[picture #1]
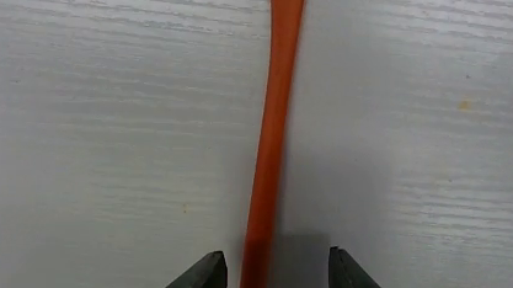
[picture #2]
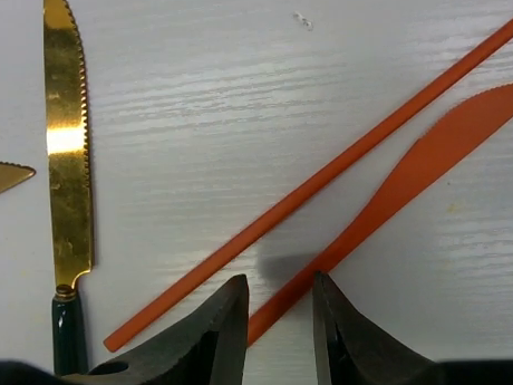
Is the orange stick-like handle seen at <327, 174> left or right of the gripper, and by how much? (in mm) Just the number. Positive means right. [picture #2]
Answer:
16
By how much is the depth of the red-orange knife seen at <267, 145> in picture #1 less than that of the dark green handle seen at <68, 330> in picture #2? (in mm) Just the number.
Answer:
30
